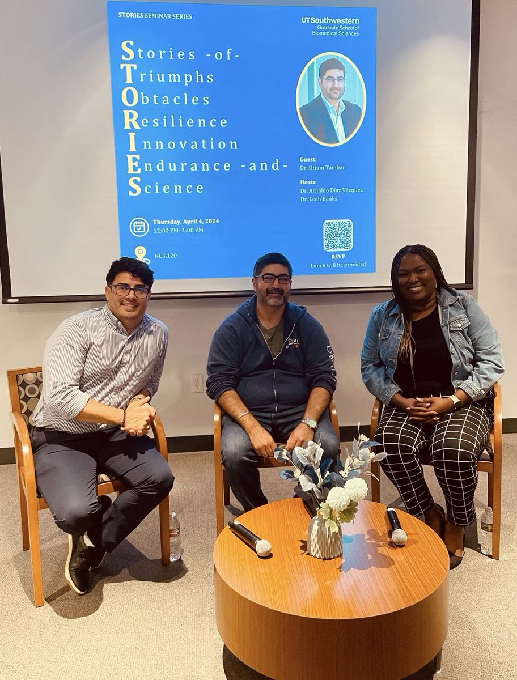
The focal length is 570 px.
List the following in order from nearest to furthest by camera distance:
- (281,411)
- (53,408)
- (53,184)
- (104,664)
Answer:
(104,664)
(53,408)
(281,411)
(53,184)

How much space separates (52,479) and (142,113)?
6.85ft

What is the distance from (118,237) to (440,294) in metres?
1.81

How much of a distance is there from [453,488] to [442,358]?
568mm

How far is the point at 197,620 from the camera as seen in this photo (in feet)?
6.74

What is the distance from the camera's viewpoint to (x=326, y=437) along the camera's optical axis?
2527mm

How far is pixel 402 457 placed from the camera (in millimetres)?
2393

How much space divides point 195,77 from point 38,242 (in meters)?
1.28

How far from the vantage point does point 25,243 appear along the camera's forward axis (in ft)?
10.6

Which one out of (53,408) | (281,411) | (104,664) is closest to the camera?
(104,664)

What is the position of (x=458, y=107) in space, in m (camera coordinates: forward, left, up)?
(3.40, -1.19, 1.38)

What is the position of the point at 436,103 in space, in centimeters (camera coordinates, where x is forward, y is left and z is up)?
(338, -105, 139)

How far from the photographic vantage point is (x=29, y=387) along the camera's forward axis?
8.08 feet

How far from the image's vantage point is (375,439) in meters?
2.52

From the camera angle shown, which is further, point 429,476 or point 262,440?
point 429,476

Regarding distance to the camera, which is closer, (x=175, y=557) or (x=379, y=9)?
(x=175, y=557)

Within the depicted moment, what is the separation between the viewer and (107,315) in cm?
236

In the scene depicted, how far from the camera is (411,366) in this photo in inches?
102

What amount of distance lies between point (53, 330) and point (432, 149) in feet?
8.20

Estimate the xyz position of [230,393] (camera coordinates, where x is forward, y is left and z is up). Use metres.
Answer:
(2.59, 0.13, -0.24)

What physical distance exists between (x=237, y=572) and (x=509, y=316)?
2.81m

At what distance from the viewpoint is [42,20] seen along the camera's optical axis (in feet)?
10.0

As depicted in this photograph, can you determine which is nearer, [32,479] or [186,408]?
[32,479]
